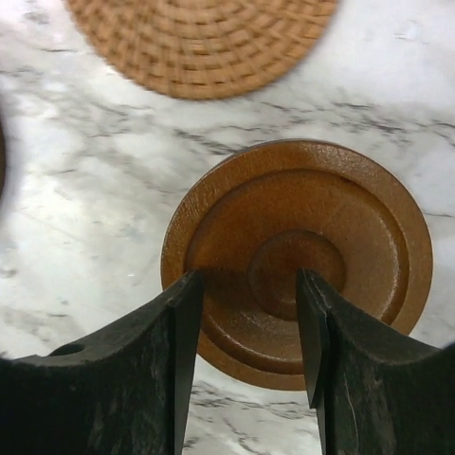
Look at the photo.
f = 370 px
Prompt: In the direction the gripper is pointing, how far off is the woven coaster at (193, 49)? No need to be exact. Don't use digits.
Response: two inches

Prompt: Is the ringed brown coaster at (284, 208) to your left, gripper-wise?
Response: no

Prompt: Checking alignment with the woven coaster at (193, 49): does the arm go left or right?
Response: left

